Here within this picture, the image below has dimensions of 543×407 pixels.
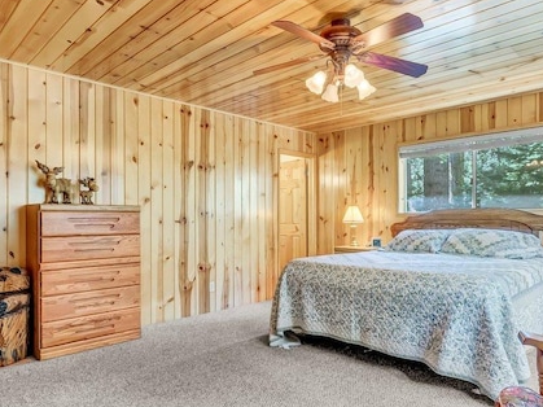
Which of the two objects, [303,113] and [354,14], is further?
[303,113]

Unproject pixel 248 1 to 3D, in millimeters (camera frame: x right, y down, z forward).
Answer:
(-126, -1137, 2313)

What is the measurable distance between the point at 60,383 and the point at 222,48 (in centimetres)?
251

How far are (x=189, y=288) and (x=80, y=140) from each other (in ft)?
6.00

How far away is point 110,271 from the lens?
137 inches

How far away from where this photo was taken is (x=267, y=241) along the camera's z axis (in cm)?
522

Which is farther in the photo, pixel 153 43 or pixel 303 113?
pixel 303 113

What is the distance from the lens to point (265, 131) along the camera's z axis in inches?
206

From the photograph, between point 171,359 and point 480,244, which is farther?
point 480,244

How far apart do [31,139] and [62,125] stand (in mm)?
280

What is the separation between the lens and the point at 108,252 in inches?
136

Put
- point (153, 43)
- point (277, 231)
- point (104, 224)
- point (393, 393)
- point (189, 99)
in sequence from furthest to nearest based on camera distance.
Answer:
point (277, 231), point (189, 99), point (104, 224), point (153, 43), point (393, 393)

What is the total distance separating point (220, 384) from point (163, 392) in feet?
1.12

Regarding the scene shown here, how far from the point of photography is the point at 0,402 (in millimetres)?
2382

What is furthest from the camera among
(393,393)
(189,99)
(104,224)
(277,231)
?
(277,231)

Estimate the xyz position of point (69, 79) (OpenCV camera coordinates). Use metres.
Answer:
(-1.77, -1.09, 3.71)

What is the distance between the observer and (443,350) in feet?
7.59

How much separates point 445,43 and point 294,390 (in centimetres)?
254

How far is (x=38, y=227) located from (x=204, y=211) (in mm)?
1746

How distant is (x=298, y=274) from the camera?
3.28m

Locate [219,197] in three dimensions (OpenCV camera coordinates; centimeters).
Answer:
(-60, -6, 473)

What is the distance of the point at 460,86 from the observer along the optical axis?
367 cm

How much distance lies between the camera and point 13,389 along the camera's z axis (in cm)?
256
